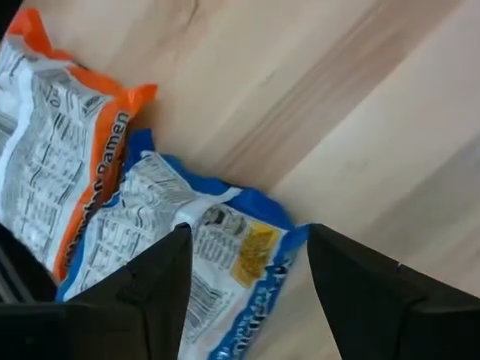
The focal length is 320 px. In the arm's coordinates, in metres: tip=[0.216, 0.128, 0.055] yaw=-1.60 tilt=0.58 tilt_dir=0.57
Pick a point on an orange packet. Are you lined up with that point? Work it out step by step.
Orange packet: pixel (48, 159)
Going straight down, the gripper lands at: (269, 235)
Error right in the image ≈ -0.110 m
Error up in the image ≈ 0.038 m
Image right, in the arm's axes = (cos(yaw), sin(yaw)) = (cos(-1.60), sin(-1.60)) = (-0.029, -1.000)
Image up, in the arm's axes = (-sin(yaw), cos(yaw)) = (1.000, -0.029)
Move = error right × image right + error up × image up = -0.110 × (-0.029, -1.000) + 0.038 × (1.000, -0.029) = (0.041, 0.109) m
Goal = tip + move = (0.216, 0.128) + (0.041, 0.109) = (0.257, 0.237) m
Distance to move = √(0.041² + 0.109²) = 0.116 m
Lined up (within 0.02 m)? 0.116 ≥ 0.02, so no
